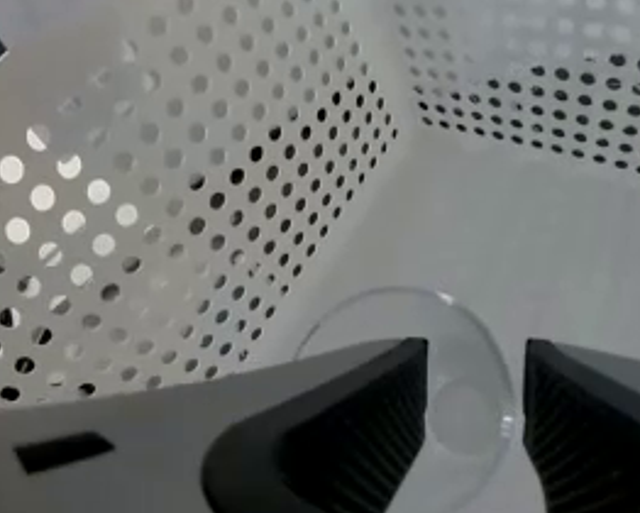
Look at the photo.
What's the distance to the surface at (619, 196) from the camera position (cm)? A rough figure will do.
Depth: 18 cm.

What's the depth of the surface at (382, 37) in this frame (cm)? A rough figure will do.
It's about 22 cm away.

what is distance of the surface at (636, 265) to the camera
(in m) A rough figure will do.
The camera is 0.17 m from the surface at (636, 265).

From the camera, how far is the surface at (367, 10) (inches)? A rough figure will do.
Around 8 in.

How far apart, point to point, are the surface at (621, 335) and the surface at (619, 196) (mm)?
Around 93 mm, point to point.

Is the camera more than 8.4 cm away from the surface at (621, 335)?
yes

